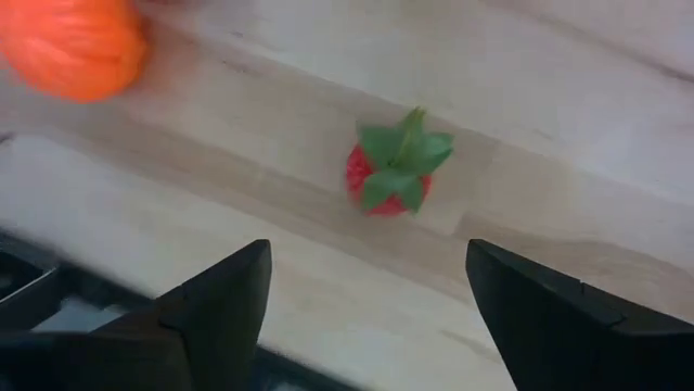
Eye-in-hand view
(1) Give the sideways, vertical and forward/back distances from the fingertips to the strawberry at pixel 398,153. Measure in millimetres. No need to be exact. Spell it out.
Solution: Seven millimetres right, twenty-seven millimetres up, eighteen millimetres forward.
